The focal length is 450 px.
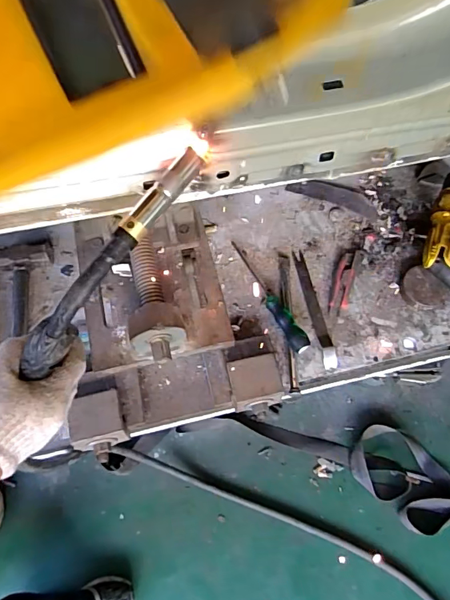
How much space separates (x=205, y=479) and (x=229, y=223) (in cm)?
68.2

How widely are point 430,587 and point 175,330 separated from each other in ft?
3.445

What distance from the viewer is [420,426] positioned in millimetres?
1271

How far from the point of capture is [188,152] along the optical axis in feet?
1.320

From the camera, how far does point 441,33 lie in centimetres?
41.2

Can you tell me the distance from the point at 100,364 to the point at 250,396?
0.272 meters

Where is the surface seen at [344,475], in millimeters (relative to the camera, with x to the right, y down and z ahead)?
(318, 467, 1194)

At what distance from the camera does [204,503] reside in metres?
1.155

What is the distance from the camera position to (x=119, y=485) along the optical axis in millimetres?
1175

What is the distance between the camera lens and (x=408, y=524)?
44.76 inches

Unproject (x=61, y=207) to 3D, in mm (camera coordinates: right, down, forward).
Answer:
(-168, -95, 461)

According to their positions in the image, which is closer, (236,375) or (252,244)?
(236,375)

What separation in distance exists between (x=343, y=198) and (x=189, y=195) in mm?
520

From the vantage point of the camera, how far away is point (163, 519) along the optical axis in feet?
3.741

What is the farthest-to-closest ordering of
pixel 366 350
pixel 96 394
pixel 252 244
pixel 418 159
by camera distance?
pixel 252 244 > pixel 366 350 > pixel 96 394 > pixel 418 159

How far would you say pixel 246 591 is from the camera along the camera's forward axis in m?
1.092

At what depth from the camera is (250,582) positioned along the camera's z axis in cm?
110.1

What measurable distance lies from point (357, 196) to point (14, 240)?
69.1cm

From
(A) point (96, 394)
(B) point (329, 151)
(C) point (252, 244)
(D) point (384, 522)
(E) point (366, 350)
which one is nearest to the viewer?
(B) point (329, 151)

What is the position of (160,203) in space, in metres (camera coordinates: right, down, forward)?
(-0.057, -0.086, 0.397)

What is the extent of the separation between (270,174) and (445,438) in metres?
1.108

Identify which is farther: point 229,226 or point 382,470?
point 382,470

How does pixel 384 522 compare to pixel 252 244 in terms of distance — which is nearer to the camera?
pixel 252 244
